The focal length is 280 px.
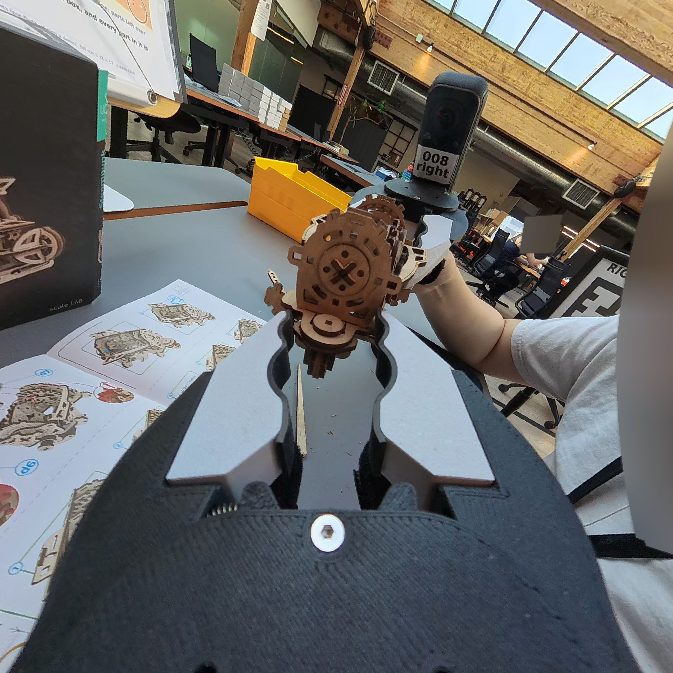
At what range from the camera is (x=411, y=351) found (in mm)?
101

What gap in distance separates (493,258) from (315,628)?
4584 mm

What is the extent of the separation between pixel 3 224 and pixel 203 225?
315mm

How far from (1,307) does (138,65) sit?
284 millimetres

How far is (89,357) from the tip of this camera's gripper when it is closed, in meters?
0.19

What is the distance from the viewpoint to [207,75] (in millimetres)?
3046

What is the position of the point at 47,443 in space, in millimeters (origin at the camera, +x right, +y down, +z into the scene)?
(-153, 57, 149)

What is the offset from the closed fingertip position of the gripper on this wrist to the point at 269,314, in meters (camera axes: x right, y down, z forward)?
(-0.083, -0.013, 0.200)

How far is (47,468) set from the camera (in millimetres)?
143

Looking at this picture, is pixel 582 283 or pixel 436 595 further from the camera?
pixel 582 283

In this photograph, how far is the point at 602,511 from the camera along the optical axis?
25.5cm

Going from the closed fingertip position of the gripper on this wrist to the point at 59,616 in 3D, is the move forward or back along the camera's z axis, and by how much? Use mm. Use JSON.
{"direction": "back", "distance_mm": 108}

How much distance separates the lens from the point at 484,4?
475.4cm

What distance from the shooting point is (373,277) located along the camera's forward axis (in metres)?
0.13

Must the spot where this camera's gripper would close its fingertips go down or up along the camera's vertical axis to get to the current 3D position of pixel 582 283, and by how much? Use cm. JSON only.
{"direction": "up", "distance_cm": 13.1}

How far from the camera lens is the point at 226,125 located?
262.3cm

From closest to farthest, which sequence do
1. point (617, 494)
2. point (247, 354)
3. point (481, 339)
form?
point (247, 354) < point (617, 494) < point (481, 339)

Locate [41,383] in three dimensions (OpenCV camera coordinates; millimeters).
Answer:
(-179, 28, 172)

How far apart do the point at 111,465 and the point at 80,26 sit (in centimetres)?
38.0

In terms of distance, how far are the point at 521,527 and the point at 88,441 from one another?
204 mm

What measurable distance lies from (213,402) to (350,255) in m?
0.08

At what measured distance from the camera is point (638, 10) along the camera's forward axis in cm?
276.3

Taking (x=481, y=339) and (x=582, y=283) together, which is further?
(x=582, y=283)

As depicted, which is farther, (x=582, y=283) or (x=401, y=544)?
(x=582, y=283)

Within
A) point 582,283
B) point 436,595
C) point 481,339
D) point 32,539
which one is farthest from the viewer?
point 582,283

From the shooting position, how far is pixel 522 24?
15.368 feet

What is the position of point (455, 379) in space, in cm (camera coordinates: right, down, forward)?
(3.7, 1.4, 8.9)
